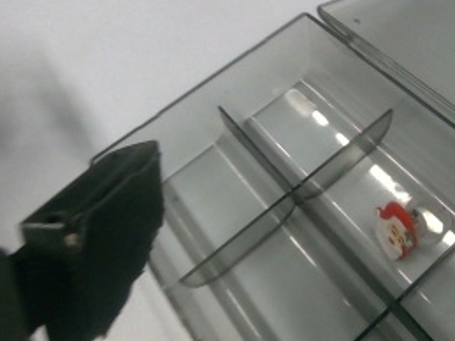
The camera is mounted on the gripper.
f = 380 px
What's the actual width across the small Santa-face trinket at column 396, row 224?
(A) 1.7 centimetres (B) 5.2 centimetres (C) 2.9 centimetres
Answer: (A) 1.7 centimetres
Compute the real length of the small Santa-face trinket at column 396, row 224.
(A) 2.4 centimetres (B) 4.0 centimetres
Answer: (A) 2.4 centimetres
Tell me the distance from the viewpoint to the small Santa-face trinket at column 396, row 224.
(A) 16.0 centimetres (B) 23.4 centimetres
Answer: (A) 16.0 centimetres
